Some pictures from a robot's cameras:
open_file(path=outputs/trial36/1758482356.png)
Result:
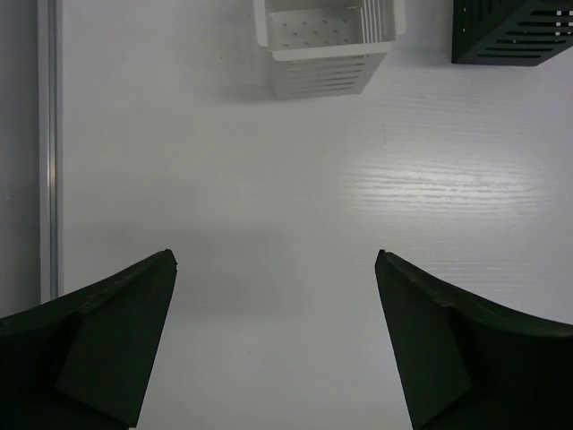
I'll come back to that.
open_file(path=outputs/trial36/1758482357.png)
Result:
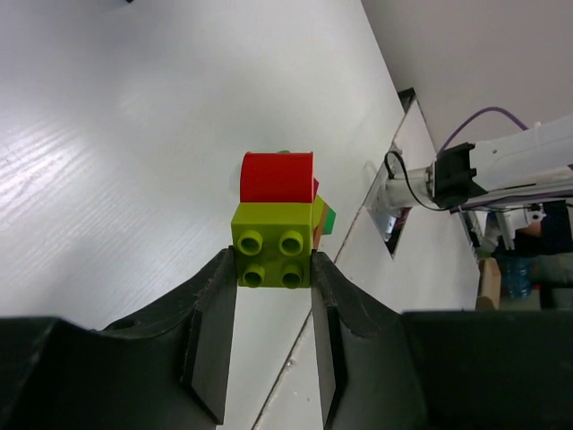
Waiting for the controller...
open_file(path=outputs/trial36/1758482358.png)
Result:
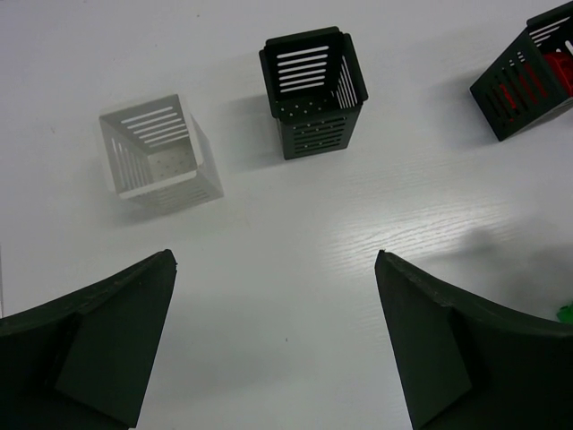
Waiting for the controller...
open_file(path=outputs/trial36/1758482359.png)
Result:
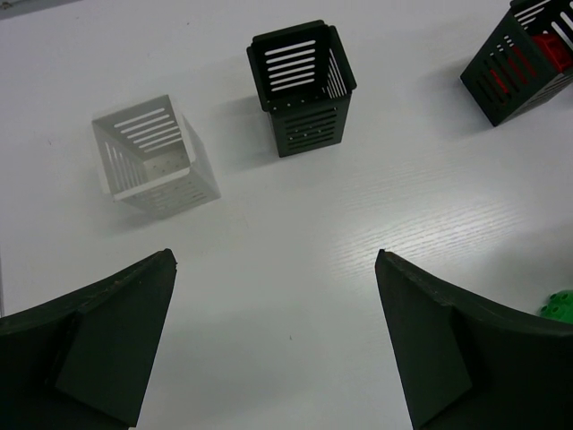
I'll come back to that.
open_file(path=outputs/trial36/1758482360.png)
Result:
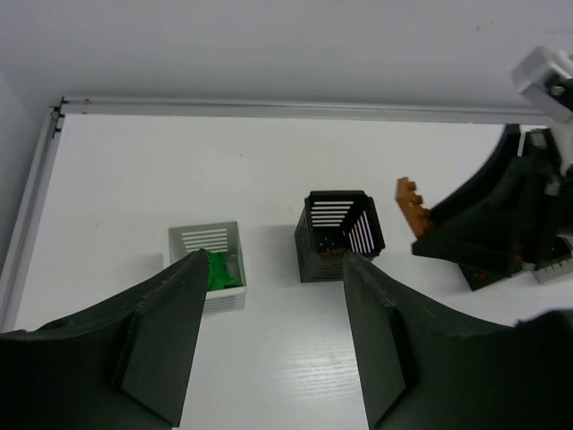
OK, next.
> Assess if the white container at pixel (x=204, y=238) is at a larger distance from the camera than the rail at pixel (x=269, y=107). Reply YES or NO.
NO
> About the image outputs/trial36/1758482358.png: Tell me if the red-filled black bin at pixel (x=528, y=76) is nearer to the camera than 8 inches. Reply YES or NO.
NO
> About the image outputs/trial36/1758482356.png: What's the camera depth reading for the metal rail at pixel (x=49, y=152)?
About 12.2 inches
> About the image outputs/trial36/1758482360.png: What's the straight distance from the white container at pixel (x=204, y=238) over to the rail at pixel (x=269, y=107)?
About 12.2 inches
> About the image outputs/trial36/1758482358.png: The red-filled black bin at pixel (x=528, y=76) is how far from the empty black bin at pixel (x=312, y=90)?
About 8.5 inches
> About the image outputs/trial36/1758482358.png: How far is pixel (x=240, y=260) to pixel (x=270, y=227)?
About 2.0 inches
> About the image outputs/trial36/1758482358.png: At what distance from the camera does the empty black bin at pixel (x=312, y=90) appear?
About 16.0 inches
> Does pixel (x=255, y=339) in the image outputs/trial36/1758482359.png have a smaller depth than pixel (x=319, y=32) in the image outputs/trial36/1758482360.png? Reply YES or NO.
YES
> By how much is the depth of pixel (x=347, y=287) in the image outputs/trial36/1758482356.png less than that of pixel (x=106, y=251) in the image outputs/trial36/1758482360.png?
5.6 inches
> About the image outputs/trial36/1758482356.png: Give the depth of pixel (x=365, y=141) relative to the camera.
About 12.0 inches
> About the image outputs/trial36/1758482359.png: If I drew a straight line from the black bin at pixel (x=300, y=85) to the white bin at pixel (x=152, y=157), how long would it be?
About 7.6 inches
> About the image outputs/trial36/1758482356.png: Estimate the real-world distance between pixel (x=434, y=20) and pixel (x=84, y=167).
About 13.0 inches
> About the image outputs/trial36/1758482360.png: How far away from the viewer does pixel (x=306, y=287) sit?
About 18.5 inches
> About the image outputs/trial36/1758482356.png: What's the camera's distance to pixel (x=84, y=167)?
About 12.2 inches
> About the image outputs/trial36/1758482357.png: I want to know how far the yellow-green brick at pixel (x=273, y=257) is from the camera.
About 5.6 inches
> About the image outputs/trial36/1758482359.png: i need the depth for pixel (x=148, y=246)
About 15.5 inches
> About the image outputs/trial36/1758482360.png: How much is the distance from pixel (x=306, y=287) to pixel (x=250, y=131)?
About 10.8 inches
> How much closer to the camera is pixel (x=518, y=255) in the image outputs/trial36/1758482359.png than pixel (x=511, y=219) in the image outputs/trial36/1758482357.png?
42.7 inches
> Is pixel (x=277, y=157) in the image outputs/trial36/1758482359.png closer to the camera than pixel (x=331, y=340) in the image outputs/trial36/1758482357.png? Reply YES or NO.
NO
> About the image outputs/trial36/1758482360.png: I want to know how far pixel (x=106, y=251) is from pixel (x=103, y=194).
About 3.4 inches
